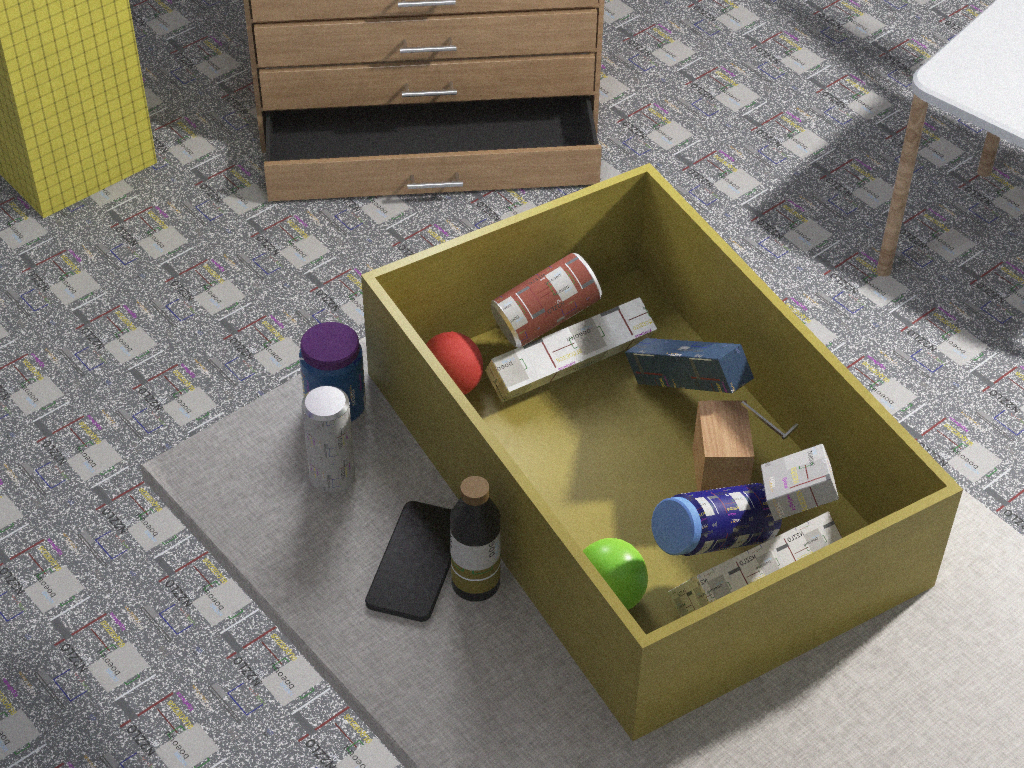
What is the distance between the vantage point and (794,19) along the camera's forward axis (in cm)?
408.1

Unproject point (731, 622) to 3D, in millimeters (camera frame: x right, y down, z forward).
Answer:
(221, 240, 1855)

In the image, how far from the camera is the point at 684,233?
7.356 feet

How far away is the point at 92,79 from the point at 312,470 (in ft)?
5.360

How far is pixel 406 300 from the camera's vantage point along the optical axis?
2.194 metres

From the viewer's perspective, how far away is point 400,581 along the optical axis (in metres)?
2.044

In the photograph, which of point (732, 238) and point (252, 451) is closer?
point (252, 451)

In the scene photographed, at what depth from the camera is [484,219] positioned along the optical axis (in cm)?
363.0

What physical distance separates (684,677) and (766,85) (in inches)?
89.55

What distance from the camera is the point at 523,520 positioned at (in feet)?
6.431

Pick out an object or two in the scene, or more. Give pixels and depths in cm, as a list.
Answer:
- box [570, 349]: 223.3 cm
- block [722, 445]: 207.6 cm

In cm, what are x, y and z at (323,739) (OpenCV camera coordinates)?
(-28.9, 54.6, 283.0)

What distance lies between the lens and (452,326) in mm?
2270

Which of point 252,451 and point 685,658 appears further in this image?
point 252,451

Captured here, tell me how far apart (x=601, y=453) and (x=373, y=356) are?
0.298 meters

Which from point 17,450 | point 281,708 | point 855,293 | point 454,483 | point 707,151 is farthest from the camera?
point 707,151

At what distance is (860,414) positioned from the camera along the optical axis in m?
2.035

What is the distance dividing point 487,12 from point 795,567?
76.67 inches
